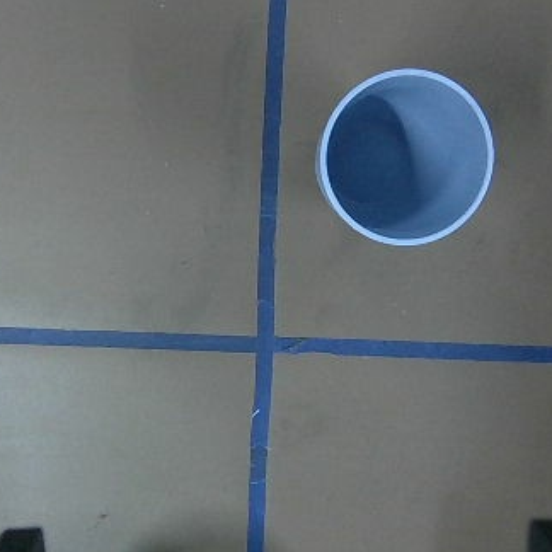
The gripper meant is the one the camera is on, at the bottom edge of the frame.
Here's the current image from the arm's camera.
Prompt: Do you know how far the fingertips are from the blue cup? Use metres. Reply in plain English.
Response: The gap between the jaw tips and the blue cup is about 0.328 meters.

